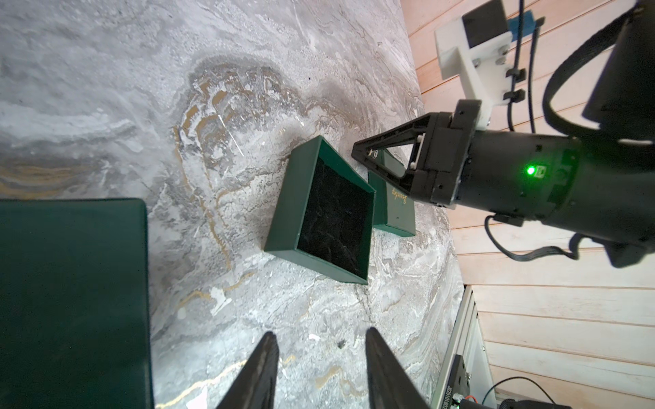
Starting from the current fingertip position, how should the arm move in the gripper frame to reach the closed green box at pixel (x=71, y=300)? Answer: Left: 7.1 cm, up: 3.7 cm, back: 1.6 cm.
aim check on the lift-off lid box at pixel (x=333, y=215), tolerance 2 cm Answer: Yep.
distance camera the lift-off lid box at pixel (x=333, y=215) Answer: Approx. 18.6 cm.
